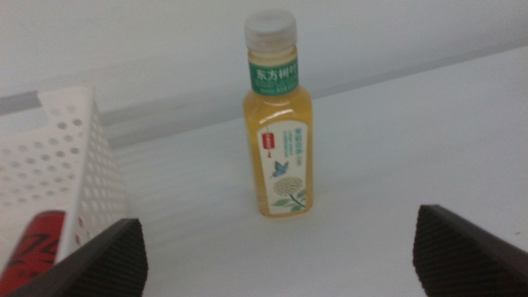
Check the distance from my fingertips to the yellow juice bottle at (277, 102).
0.200 m
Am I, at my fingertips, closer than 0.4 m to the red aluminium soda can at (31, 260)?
yes
